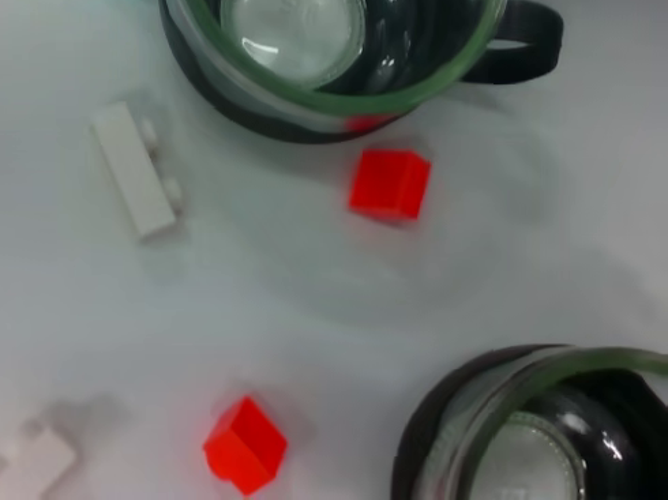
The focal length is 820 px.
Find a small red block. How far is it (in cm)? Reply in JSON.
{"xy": [246, 443], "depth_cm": 19.4}
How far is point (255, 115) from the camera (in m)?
0.190
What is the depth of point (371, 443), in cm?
20.9
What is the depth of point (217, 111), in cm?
20.4
